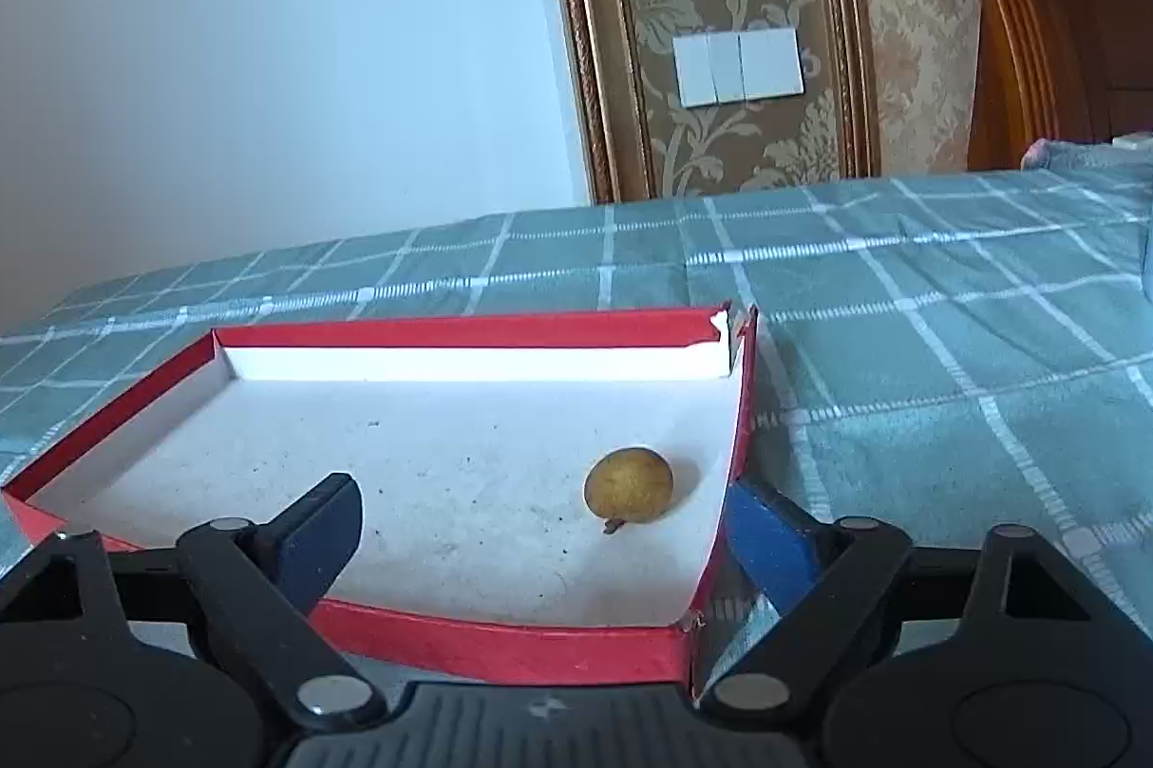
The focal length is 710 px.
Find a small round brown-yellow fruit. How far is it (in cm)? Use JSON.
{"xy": [628, 486], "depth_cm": 23.1}
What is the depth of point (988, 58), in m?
0.849
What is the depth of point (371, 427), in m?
0.332
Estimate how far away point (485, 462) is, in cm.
29.2
